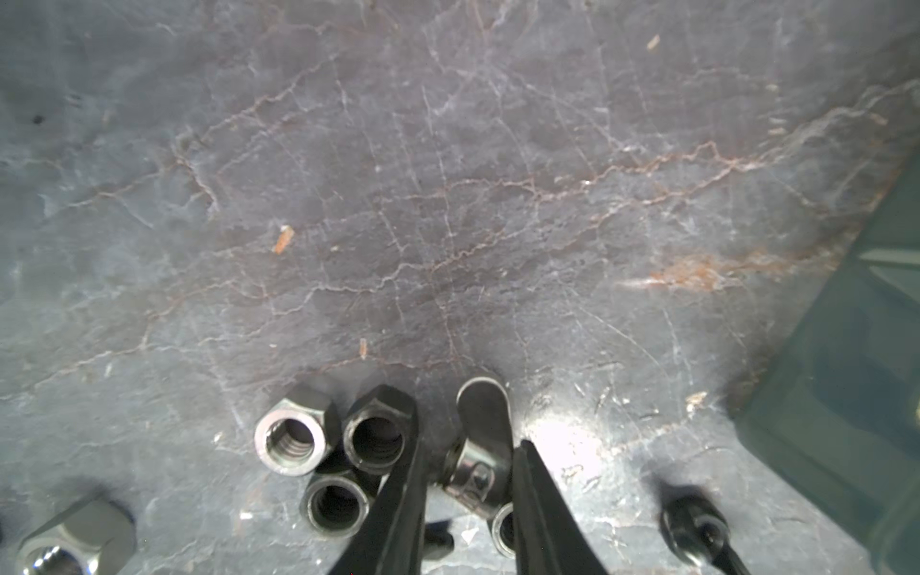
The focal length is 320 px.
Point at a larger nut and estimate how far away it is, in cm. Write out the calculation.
Location: (298, 434)
Edge pixels: (273, 407), (324, 458)
Size in pixels = √((324 − 273)² + (458 − 407)²) = 72 px
Actual size ≈ 2.1 cm
Depth = focal length × actual size / size in pixels = 320 × 2.1 / 72 = 9.3 cm
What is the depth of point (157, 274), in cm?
9.7
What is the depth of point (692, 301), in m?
0.10
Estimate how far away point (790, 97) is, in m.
0.09
